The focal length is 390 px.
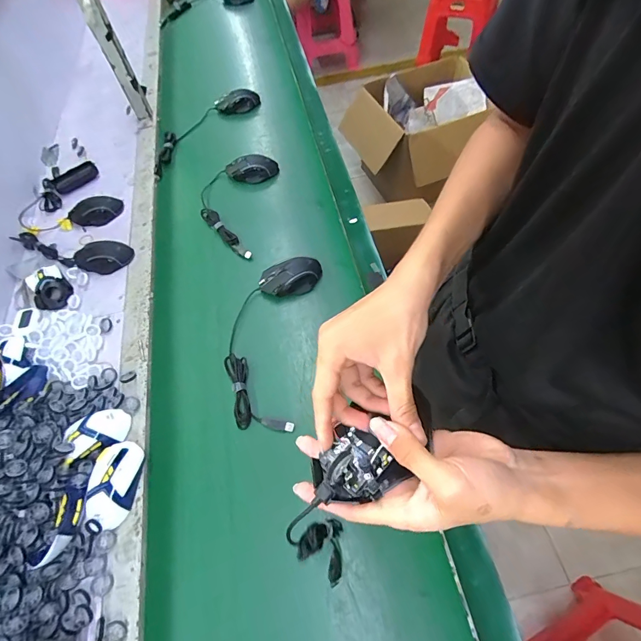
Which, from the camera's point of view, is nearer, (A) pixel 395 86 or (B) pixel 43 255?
(B) pixel 43 255

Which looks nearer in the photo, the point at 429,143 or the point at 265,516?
the point at 265,516

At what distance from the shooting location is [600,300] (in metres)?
0.244

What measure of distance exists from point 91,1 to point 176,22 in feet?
1.943

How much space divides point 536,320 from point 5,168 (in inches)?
57.62

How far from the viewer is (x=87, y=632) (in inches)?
18.94

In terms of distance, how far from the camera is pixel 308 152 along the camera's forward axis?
36.39 inches

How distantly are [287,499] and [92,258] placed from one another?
0.598 m

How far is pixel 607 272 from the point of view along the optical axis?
0.760 feet

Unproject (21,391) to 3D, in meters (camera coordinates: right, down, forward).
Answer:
(-0.479, 0.114, 0.621)

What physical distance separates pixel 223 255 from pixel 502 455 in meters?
0.648

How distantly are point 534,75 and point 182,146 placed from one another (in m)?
0.897

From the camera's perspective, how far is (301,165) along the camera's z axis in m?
0.897

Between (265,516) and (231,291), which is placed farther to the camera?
(231,291)

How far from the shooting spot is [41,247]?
2.666 ft

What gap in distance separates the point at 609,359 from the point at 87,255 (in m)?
0.848

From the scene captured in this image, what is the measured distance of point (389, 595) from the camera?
0.482 meters

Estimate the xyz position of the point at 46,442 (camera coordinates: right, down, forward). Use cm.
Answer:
(-40.7, 18.2, 57.6)

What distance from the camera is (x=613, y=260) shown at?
22.5 cm

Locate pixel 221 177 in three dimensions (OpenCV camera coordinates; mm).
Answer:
(-232, -334, 906)

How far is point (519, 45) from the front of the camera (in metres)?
0.302

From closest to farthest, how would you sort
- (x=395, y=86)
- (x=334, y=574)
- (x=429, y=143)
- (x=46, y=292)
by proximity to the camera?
(x=334, y=574), (x=46, y=292), (x=429, y=143), (x=395, y=86)

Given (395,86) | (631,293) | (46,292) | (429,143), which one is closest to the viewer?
(631,293)
